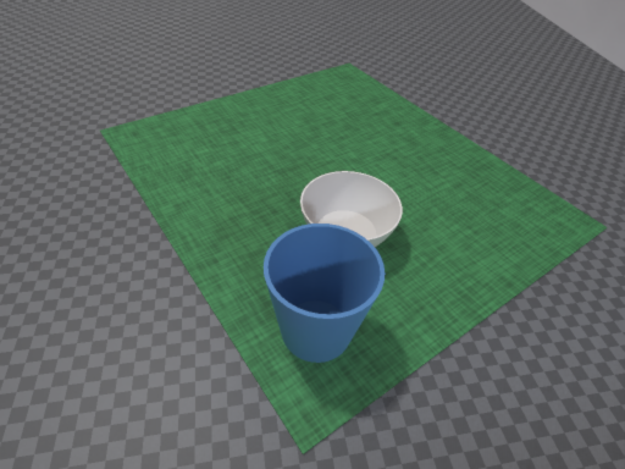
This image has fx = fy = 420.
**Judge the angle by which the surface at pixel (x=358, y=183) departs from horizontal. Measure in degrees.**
72°

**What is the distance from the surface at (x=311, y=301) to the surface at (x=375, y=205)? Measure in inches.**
4.7 inches

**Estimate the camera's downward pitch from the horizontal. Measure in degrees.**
47°

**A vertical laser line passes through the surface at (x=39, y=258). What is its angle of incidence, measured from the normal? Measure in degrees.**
0°

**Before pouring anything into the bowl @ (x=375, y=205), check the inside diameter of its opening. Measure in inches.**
3.4 inches

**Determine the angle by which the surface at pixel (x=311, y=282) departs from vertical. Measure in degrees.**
9°

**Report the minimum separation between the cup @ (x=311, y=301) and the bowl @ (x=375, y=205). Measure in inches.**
1.1 inches

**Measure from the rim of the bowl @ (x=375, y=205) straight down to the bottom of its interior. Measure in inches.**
1.4 inches

